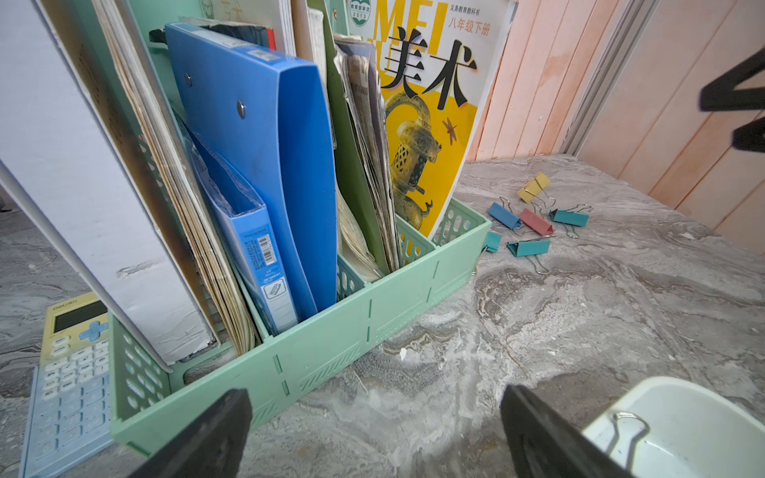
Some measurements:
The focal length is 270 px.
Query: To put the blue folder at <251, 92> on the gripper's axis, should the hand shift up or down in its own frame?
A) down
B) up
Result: B
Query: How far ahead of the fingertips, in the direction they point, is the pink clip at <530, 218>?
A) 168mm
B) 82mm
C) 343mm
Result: C
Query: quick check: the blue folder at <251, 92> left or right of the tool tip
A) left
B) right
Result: A
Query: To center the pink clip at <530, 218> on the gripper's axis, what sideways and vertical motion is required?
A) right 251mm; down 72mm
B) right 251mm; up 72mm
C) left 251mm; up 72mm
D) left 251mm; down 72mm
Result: A
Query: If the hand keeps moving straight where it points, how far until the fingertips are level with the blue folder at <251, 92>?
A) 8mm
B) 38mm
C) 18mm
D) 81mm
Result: D
